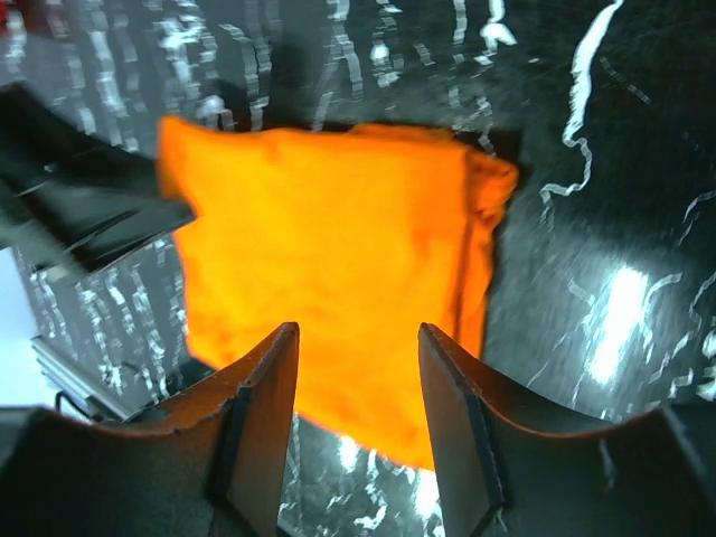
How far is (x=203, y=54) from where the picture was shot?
11.04 inches

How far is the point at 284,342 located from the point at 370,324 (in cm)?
12.7

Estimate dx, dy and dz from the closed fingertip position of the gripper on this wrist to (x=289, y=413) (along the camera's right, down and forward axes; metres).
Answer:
(-0.020, 0.022, -0.022)

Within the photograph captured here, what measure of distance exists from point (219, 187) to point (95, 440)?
0.796 ft

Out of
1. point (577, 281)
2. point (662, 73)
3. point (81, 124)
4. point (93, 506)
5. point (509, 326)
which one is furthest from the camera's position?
point (81, 124)

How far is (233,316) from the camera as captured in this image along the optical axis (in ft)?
1.063

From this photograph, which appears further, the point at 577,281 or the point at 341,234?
the point at 341,234

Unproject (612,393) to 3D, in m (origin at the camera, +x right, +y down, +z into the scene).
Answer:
(0.116, 0.056, 0.201)

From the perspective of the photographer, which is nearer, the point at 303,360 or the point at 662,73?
the point at 662,73

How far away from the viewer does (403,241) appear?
0.209 meters

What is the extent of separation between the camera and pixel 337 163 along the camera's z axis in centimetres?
21.3

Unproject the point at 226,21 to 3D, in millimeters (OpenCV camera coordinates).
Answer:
(-81, -150, 259)

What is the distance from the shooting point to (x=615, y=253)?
0.592 ft

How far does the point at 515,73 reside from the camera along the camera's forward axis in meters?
0.179

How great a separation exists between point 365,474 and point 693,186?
28.1cm

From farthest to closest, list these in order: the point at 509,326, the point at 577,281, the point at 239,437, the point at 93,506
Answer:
the point at 509,326 > the point at 577,281 > the point at 239,437 > the point at 93,506

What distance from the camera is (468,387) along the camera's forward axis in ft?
0.293

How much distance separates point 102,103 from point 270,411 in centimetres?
37.9

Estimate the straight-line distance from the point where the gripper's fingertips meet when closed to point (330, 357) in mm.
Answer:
128

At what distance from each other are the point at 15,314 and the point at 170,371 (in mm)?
474

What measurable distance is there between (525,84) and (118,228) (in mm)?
246

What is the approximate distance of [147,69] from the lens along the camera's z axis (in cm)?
31.9

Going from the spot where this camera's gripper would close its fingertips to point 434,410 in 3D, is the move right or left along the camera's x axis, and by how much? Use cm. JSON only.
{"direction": "right", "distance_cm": 2.1}

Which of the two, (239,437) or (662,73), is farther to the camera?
(662,73)

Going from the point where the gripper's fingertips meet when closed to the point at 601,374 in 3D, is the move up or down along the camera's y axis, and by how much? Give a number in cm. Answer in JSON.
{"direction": "down", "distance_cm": 2.7}

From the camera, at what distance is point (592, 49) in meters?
0.162

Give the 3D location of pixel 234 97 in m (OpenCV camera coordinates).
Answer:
(-0.082, -0.112, 0.278)
